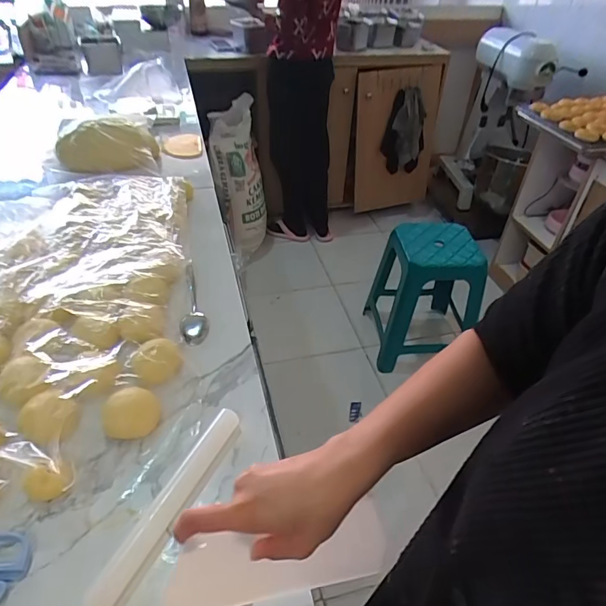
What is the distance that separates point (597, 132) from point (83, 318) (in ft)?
5.43

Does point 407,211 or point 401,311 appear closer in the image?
point 401,311

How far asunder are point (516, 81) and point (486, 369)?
220.5cm

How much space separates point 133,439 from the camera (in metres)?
0.53

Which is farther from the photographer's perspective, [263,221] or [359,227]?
[359,227]

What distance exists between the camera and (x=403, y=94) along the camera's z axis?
2283mm

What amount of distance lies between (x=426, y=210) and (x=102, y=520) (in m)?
2.62

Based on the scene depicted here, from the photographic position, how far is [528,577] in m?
0.23

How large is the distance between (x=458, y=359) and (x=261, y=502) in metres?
0.21

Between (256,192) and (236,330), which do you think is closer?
(236,330)

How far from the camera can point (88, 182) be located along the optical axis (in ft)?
3.15

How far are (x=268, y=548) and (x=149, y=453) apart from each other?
0.23 m

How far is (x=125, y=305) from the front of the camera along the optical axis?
0.64 m

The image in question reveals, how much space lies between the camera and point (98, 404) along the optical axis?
52.8cm

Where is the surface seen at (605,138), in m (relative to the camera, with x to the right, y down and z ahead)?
(0.995, -0.542, 1.509)

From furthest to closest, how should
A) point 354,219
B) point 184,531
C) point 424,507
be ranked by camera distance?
1. point 354,219
2. point 424,507
3. point 184,531

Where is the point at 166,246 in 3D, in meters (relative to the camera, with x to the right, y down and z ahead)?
(-0.231, -0.096, 0.780)

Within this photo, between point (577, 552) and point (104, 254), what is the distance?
72.7 centimetres

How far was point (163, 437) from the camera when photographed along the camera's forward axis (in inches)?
21.14

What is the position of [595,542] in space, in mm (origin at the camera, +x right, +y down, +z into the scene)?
(128, 105, 200)

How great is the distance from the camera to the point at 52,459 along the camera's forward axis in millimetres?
471

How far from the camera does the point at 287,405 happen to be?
5.416 ft

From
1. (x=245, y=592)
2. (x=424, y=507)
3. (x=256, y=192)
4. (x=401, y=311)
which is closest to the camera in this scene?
(x=245, y=592)
